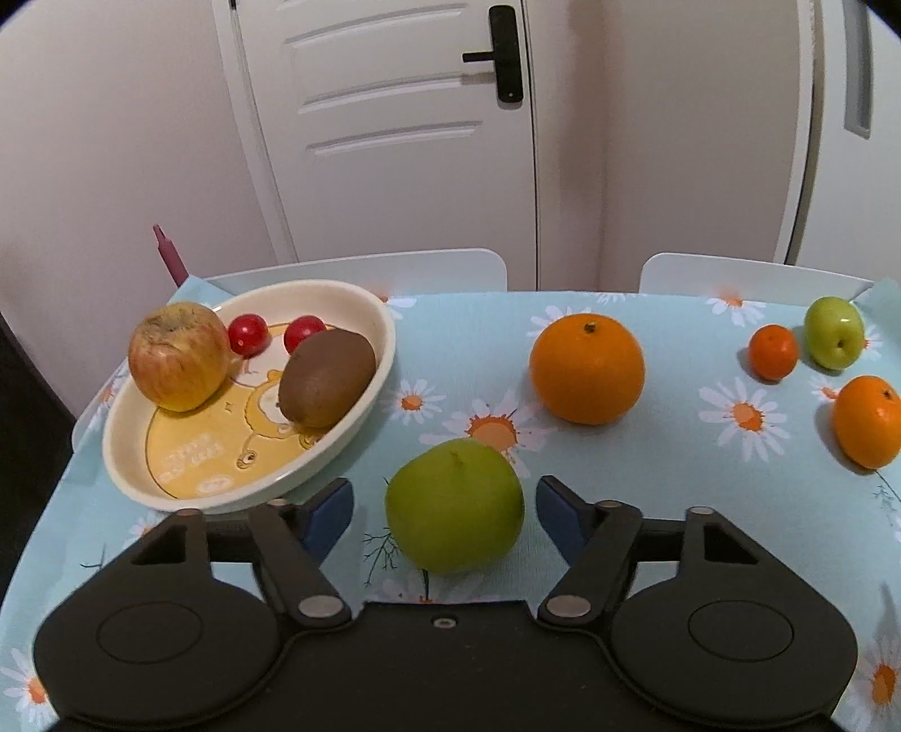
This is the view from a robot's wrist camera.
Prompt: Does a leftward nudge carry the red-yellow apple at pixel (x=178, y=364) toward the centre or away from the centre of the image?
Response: away from the centre

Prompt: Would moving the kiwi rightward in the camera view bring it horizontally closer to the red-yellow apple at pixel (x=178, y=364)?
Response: no

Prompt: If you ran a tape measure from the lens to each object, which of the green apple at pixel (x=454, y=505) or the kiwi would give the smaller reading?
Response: the green apple

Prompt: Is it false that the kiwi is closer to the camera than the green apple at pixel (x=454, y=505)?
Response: yes

